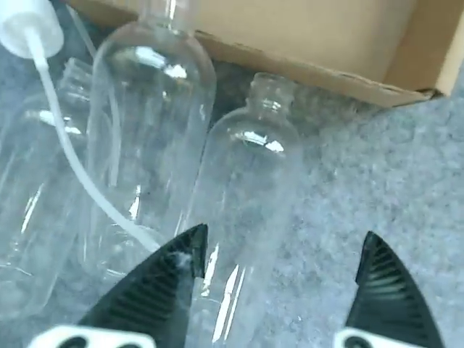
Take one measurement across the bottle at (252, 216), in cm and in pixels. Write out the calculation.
Actual size ≈ 4.9 cm
Edges: (192, 200), (288, 226)
Apparent size = √((288 - 192)² + (226 - 200)²) = 99 px
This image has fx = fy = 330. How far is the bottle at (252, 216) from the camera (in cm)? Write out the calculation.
Distance from the camera = focal length · actual size / apparent size = 330 · 4.9 / 99 = 16.3 cm
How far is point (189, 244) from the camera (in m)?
0.106
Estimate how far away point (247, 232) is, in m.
0.160
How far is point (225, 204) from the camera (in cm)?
16.0
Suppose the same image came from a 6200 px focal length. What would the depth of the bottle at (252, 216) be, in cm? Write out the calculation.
Distance from the camera = focal length · actual size / apparent size = 6200 · 4.9 / 99 = 306.9 cm
